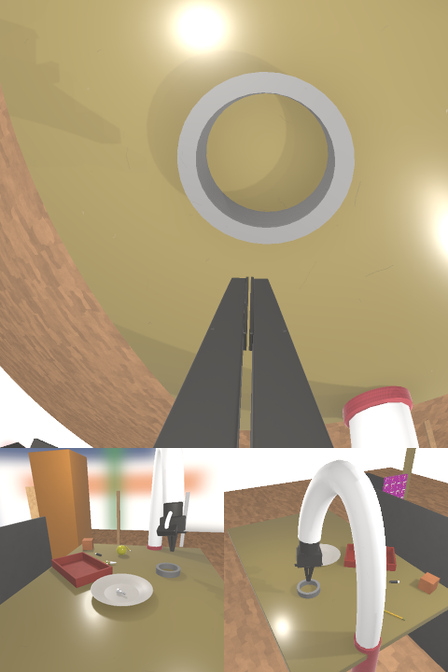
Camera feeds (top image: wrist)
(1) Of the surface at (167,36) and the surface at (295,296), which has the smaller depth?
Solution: surface at (167,36)
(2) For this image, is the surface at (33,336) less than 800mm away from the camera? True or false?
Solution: false
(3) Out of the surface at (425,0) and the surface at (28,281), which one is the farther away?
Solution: surface at (28,281)
